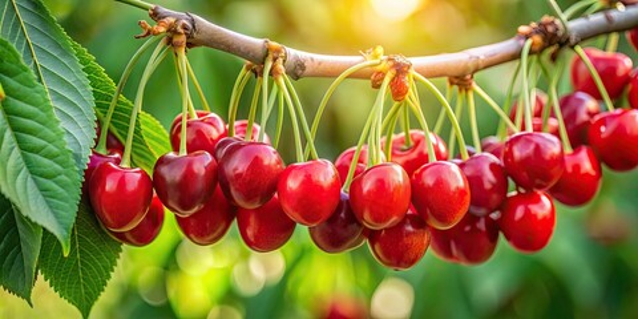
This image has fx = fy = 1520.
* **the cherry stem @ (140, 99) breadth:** 2 mm
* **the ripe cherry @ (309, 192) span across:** 23 mm
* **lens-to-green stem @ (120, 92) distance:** 524 mm
